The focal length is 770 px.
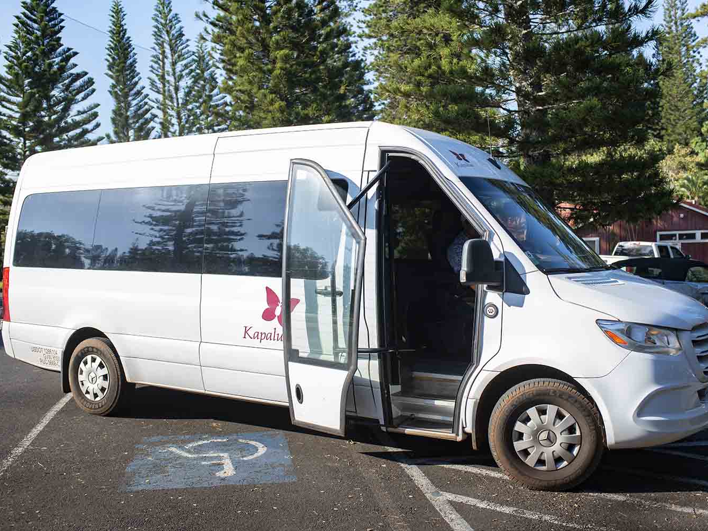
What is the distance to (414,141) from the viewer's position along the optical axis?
6006 mm

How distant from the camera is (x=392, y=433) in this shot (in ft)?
23.2

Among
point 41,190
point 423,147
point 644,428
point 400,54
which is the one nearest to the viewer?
point 644,428

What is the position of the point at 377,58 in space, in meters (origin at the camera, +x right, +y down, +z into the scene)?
(1.39, -12.01, 44.96)

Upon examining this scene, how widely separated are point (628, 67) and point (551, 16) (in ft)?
7.13

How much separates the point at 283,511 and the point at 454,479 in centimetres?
136

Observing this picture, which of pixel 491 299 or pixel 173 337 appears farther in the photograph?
pixel 173 337

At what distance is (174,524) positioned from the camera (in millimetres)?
4795

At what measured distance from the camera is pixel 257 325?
21.2 feet

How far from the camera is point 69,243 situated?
26.1 ft

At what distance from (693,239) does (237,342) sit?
1339 inches

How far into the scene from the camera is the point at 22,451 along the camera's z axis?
6.52 meters

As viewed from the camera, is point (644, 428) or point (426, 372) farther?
point (426, 372)

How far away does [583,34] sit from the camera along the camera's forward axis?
17781mm

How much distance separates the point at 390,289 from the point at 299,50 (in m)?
33.6

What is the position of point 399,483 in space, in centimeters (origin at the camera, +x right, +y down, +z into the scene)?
(33, 158, 560)

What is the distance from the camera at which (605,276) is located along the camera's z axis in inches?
228

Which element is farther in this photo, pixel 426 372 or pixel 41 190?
pixel 41 190

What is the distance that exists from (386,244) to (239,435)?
7.54ft

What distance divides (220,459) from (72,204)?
11.1ft

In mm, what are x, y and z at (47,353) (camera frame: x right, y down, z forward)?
(-3168, 913, 8031)

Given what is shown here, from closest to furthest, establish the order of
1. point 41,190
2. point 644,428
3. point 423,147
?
point 644,428
point 423,147
point 41,190

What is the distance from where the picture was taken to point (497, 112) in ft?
61.5
